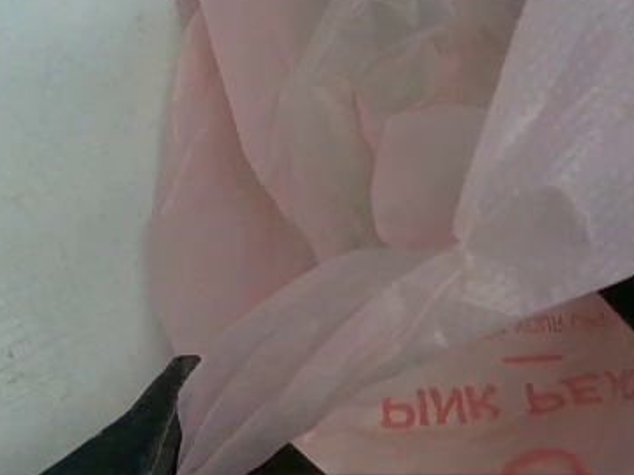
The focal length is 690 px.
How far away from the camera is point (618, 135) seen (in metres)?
0.12

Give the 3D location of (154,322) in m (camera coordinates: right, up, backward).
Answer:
(-0.058, -0.030, -0.242)

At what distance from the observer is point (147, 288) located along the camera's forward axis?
244 millimetres

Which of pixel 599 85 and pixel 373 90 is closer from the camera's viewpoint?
pixel 599 85

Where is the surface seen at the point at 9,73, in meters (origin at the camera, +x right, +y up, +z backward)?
(-0.112, 0.060, -0.244)

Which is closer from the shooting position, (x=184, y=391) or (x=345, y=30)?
(x=184, y=391)

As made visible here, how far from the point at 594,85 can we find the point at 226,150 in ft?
0.55

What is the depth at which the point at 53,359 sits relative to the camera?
8.70 inches

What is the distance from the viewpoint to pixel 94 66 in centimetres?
26.1

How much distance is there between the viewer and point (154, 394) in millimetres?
116

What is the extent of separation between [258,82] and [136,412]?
0.18 m

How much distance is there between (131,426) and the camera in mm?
98

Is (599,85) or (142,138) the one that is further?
(142,138)

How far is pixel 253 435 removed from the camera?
0.315 feet

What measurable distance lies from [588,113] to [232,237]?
159mm

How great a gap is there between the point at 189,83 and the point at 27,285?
10.2cm

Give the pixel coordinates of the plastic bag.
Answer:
[414, 126]

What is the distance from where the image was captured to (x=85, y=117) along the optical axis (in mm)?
253
